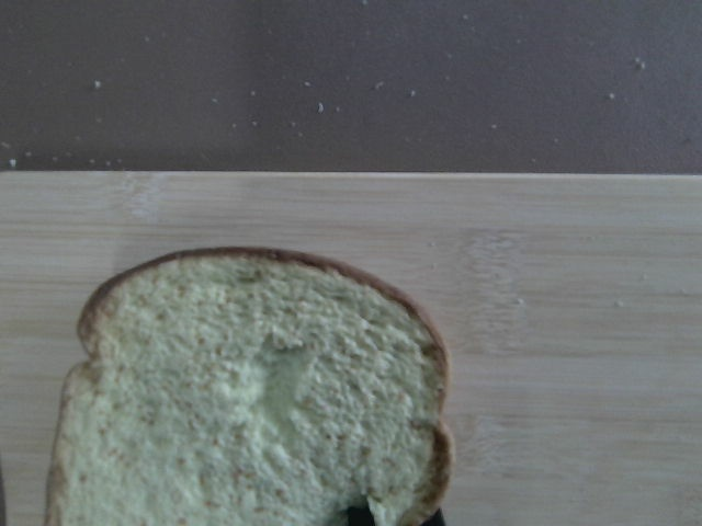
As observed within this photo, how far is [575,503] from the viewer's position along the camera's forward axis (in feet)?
0.514

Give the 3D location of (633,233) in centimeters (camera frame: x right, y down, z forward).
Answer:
(8.6, -0.8, 15.4)

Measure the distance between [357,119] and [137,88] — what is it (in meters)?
0.077

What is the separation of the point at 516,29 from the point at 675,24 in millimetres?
52

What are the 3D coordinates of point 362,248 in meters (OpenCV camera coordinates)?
(0.003, -0.004, 0.157)

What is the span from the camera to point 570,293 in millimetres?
155

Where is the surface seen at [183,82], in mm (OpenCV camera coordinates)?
(-58, -61, 174)

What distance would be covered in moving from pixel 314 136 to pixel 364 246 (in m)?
0.044

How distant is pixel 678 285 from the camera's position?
0.505ft

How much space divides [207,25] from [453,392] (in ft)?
0.481

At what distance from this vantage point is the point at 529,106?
6.66 inches

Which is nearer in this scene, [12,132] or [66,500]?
[66,500]

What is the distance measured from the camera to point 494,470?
15.7 cm

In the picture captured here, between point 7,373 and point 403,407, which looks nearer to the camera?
point 403,407

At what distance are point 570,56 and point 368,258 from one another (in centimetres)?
9.6

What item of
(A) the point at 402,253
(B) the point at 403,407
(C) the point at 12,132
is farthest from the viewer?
(C) the point at 12,132

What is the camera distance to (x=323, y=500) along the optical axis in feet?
0.457

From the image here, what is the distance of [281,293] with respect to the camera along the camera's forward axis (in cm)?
13.4

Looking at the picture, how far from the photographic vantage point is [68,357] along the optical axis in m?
0.159

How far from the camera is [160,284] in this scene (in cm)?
13.6

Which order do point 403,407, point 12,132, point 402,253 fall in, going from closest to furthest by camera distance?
point 403,407
point 402,253
point 12,132

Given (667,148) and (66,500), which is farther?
(667,148)

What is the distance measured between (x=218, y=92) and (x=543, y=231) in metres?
0.117
